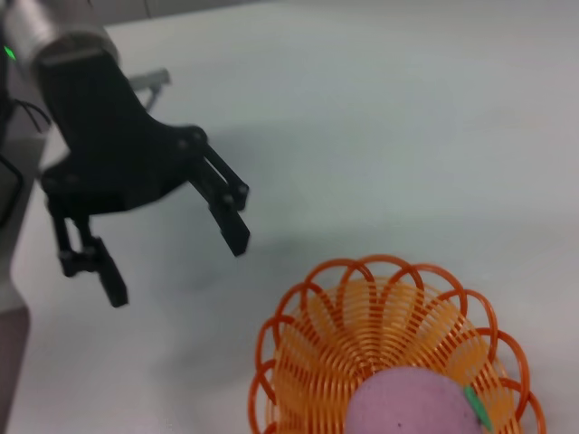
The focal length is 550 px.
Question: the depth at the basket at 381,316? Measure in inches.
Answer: 12.2

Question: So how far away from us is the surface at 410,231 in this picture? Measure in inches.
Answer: 14.8

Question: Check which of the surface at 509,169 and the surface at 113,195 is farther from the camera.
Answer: surface at 509,169

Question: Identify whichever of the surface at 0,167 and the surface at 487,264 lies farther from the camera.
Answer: surface at 0,167

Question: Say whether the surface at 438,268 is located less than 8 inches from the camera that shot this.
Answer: No.

